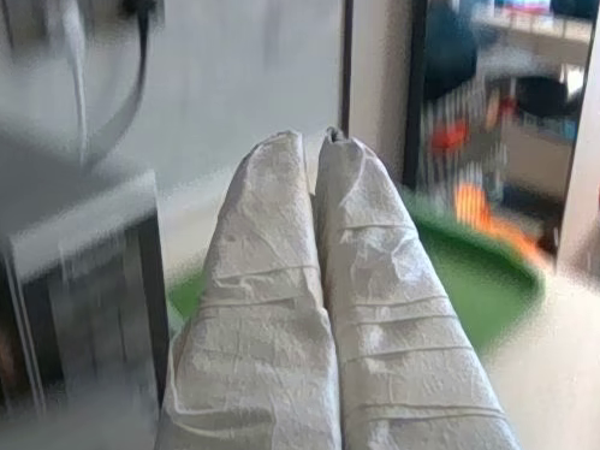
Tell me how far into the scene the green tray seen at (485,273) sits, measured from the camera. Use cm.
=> Roughly 83.4 centimetres.
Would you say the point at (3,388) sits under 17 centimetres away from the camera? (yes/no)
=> no
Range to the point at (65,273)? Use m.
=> Somewhere near 0.394 metres.
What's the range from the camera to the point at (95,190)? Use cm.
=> I'd say 40.3 centimetres.
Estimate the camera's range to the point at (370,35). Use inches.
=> Around 43.4 inches.
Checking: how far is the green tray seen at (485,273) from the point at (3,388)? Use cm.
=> About 55.4 centimetres apart.
